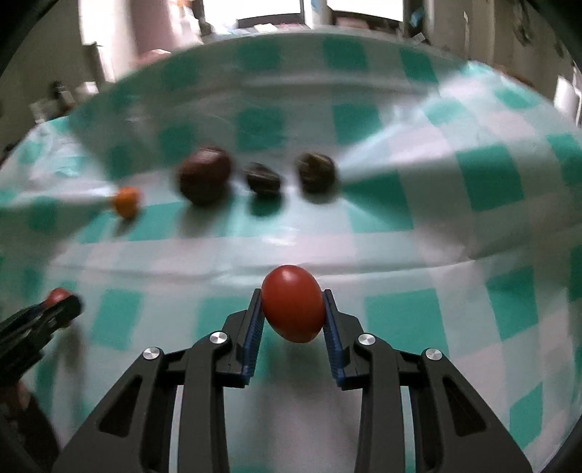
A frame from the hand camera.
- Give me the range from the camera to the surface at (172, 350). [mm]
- approx. 125 millimetres
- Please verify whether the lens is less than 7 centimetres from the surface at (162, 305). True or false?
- false
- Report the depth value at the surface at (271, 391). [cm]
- approx. 11.0 centimetres
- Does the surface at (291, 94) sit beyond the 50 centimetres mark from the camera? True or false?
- false
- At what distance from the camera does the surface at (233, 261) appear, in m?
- approx. 0.172 metres
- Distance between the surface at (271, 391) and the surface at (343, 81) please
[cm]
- approx. 31.8 centimetres
